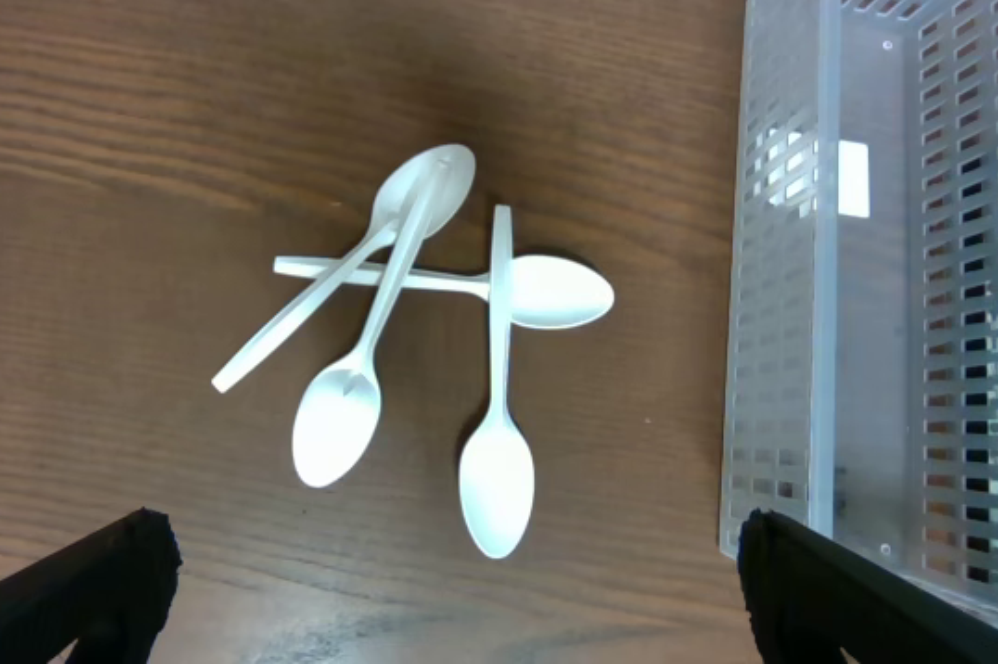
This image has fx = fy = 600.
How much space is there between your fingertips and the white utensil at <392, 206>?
22.9 centimeters
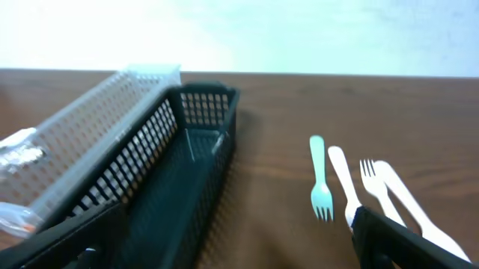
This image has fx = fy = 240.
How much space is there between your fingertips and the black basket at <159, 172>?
29.5 centimeters
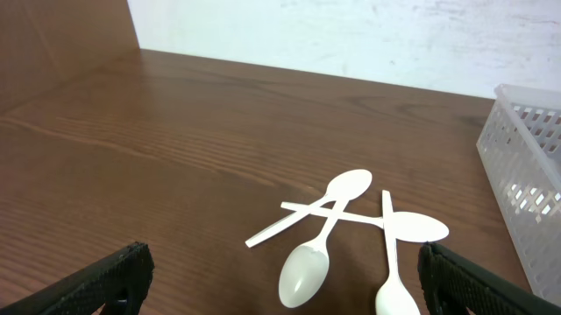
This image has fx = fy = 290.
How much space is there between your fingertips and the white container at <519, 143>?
32.4 centimeters
